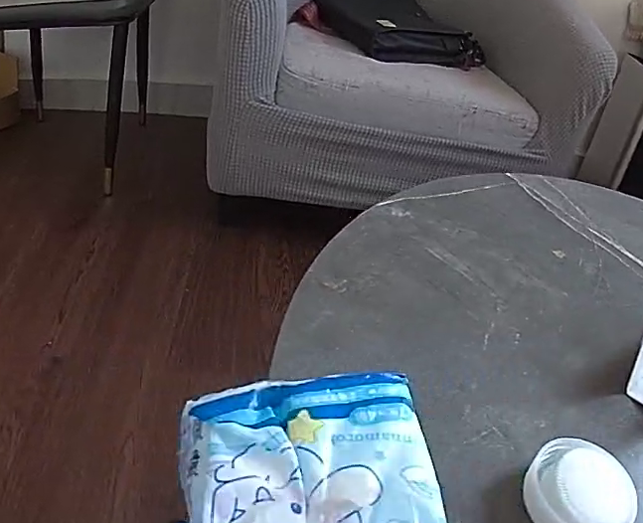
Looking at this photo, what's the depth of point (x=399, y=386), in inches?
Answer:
5.2 inches
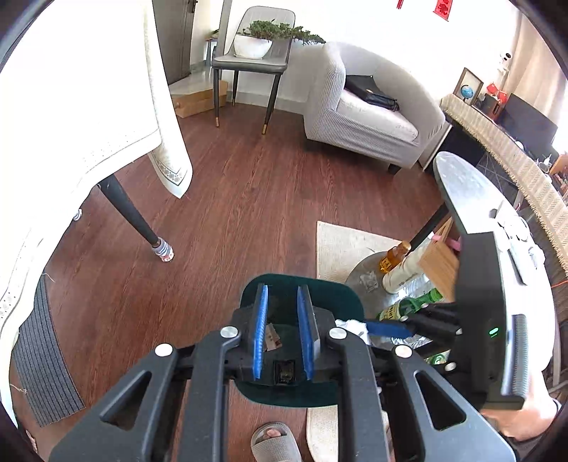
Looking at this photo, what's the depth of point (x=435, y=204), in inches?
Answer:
46.7 inches
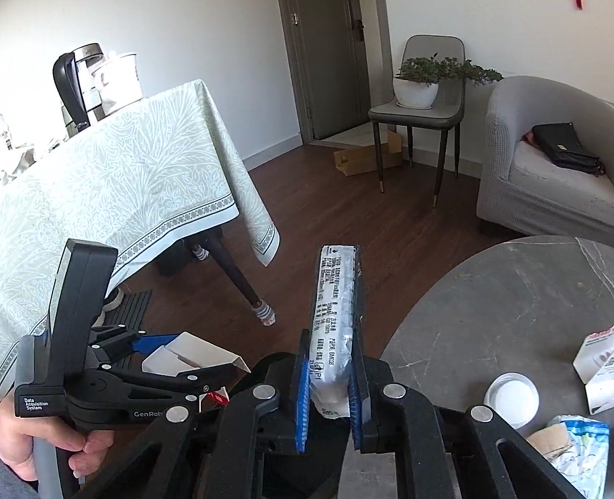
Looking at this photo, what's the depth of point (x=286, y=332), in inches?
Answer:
33.9 inches
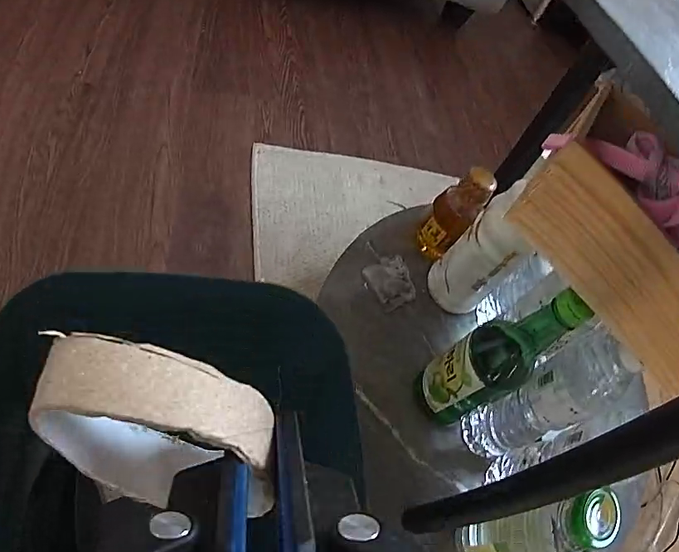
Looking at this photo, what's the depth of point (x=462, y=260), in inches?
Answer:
19.5 inches
